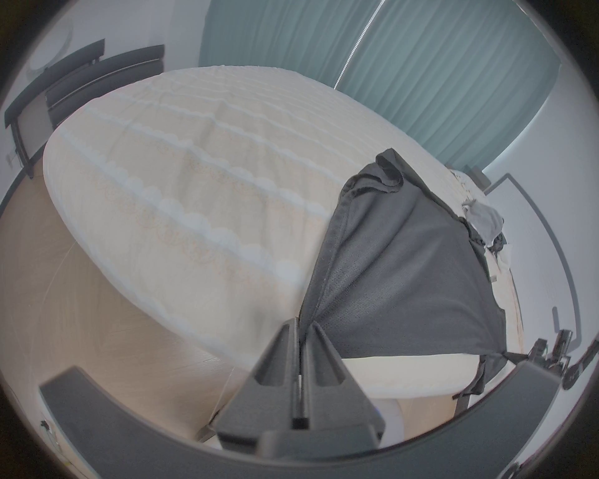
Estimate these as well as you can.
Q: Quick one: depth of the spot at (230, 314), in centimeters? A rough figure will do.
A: roughly 10 cm
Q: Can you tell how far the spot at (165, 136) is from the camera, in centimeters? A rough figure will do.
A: roughly 15 cm
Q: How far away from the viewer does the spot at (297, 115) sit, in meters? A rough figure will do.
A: roughly 0.29 m
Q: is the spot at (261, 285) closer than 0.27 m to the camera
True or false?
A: true
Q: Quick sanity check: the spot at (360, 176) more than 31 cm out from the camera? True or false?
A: false
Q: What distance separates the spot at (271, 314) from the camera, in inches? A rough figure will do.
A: roughly 4 in
